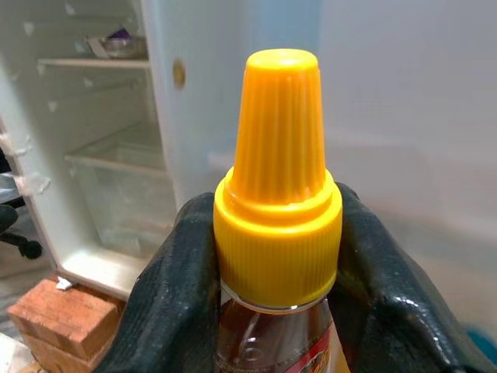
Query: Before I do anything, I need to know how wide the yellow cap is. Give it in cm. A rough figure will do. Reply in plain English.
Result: That'd be about 2 cm.
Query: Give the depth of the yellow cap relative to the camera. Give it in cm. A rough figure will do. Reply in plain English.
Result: 6 cm or so.
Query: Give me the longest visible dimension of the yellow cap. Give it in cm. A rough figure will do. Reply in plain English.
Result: It measures roughly 5 cm.
